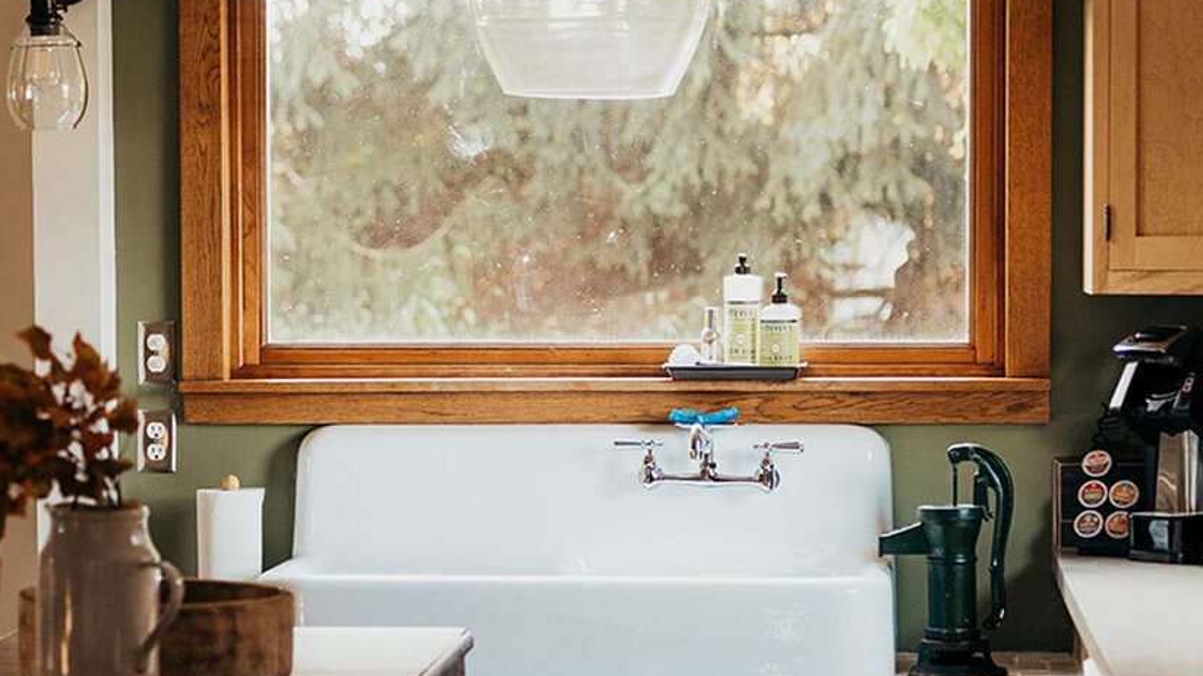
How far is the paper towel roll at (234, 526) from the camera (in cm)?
469.1
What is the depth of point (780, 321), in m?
4.613
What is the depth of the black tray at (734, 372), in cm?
460.9
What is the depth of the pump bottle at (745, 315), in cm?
463.3
